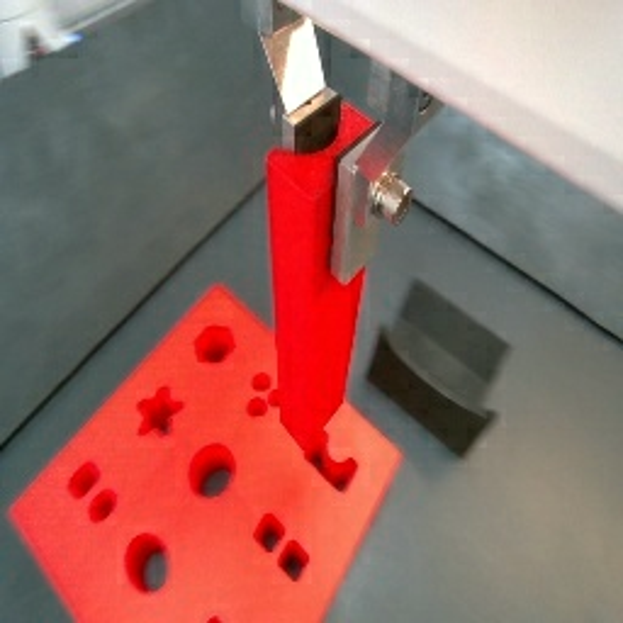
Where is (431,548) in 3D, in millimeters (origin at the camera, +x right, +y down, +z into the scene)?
(118, 162, 348)

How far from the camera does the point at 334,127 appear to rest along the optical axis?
137 mm

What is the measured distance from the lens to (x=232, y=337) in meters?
0.383

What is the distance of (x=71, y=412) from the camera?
38.6 centimetres

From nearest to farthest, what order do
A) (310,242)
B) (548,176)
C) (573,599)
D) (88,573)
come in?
(310,242) → (88,573) → (573,599) → (548,176)

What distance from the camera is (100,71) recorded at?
41.7cm

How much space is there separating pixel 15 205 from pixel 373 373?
37.9cm

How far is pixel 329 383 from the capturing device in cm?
22.1

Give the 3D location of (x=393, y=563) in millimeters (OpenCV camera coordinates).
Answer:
(80, 168, 341)

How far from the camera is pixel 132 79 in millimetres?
438

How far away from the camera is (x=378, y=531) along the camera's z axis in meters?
0.352

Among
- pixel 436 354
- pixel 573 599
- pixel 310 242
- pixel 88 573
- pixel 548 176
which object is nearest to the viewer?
pixel 310 242

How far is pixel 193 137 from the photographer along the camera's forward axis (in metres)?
0.483

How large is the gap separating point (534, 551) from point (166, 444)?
0.343 m

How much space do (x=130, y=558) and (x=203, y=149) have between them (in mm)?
361

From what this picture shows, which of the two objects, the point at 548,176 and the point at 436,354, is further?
the point at 548,176

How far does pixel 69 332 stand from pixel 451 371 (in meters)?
0.413

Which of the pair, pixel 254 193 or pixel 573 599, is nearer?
pixel 573 599

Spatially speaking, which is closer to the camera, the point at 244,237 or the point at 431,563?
the point at 431,563

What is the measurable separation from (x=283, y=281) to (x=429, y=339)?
32.6cm

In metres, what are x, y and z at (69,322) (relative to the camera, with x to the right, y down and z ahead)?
(-0.245, 0.006, 0.395)

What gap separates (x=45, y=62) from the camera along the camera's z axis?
384 mm

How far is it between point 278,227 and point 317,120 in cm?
3.3
